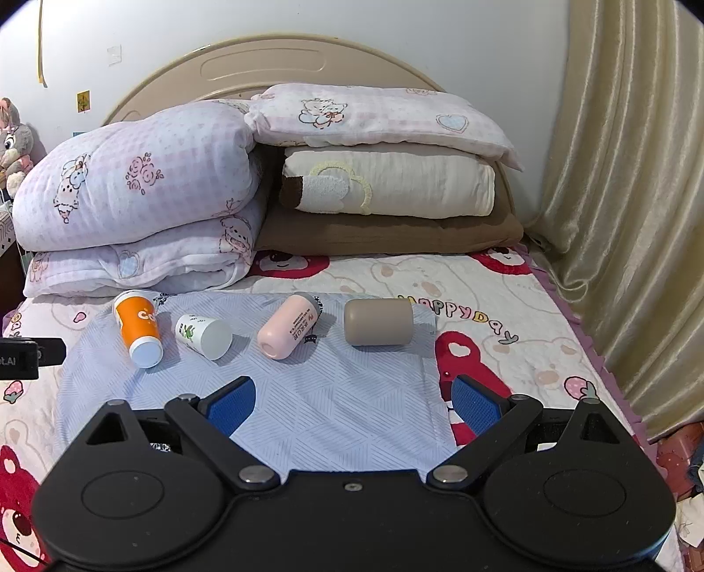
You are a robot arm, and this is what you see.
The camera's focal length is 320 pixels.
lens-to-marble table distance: Not visible.
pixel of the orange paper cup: column 137, row 329
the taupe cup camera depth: 50.5 cm.
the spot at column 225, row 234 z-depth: 62.1 cm.
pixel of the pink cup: column 288, row 327
